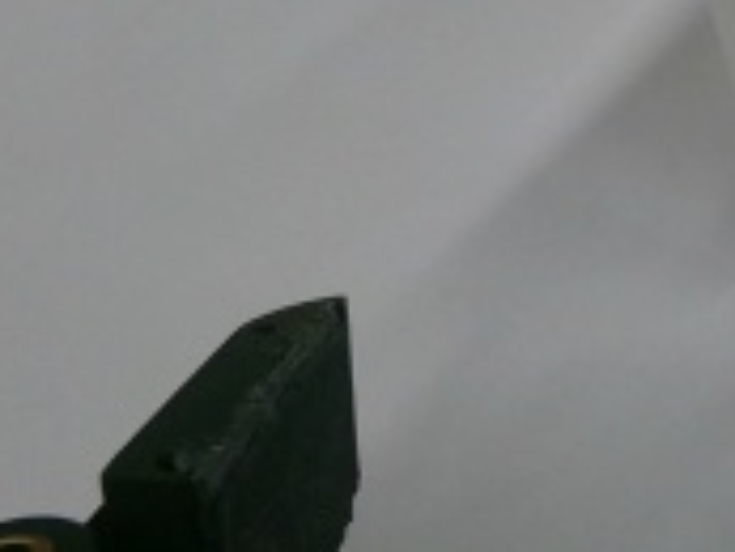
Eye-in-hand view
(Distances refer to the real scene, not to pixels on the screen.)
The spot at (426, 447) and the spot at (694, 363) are 5.7 cm apart.
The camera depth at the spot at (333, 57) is 25.5 cm.
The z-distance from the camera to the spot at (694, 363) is 17.9 cm.
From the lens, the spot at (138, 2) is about 28.5 cm away.
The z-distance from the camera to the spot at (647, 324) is 18.7 cm.
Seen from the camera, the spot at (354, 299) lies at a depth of 20.7 cm.
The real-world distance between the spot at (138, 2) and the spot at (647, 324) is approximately 17.9 cm.
